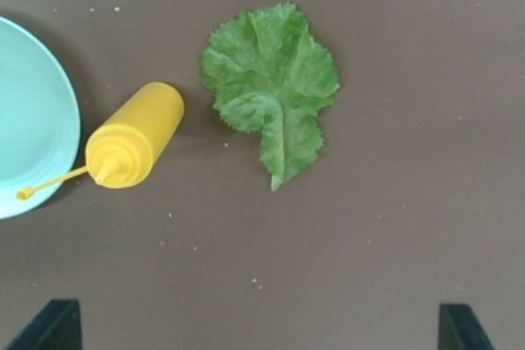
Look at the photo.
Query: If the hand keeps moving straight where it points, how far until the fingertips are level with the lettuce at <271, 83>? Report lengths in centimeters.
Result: Approx. 39.0 centimeters.
